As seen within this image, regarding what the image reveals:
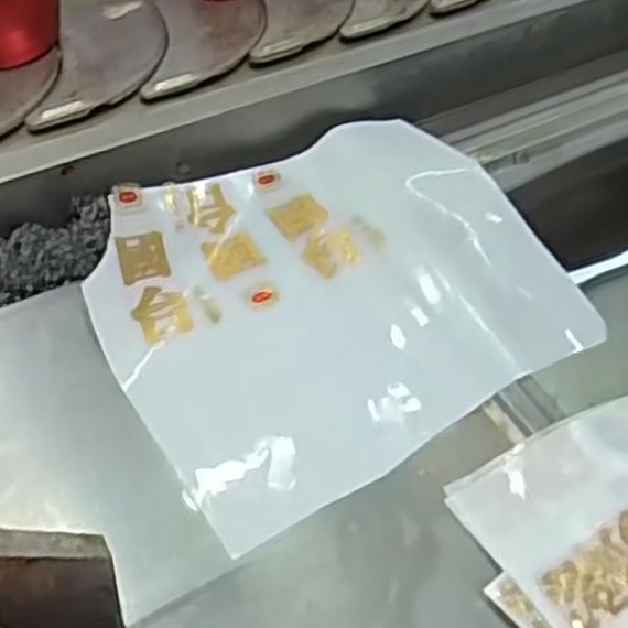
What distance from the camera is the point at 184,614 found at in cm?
38.1

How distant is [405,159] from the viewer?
0.557 metres

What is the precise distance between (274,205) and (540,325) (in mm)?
166

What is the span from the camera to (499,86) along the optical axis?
64.0 cm

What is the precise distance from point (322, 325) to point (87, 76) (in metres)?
0.221

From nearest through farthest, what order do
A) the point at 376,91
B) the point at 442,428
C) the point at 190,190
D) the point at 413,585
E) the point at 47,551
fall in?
the point at 47,551
the point at 413,585
the point at 442,428
the point at 190,190
the point at 376,91

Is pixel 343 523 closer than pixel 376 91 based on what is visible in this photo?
Yes

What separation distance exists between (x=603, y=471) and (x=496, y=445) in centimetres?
4.9

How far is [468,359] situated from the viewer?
47.1cm

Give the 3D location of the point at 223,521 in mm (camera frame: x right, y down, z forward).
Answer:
(-41, 91, 404)

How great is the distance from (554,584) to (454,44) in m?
0.357

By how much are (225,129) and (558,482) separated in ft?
0.893

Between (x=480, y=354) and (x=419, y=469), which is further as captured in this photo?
(x=480, y=354)

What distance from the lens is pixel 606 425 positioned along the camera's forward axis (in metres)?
0.457

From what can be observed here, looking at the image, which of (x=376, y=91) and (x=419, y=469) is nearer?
(x=419, y=469)

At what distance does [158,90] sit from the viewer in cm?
53.8

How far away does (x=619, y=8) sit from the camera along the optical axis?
0.660 m

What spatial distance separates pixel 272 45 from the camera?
1.863 ft

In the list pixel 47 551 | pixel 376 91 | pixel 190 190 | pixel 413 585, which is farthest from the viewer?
pixel 376 91

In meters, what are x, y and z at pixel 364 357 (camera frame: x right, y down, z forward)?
(0.025, 0.022, 0.466)

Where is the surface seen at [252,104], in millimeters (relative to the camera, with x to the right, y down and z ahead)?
(-38, -130, 532)

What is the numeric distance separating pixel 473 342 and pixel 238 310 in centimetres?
12.6

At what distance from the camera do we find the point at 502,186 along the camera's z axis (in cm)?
56.1
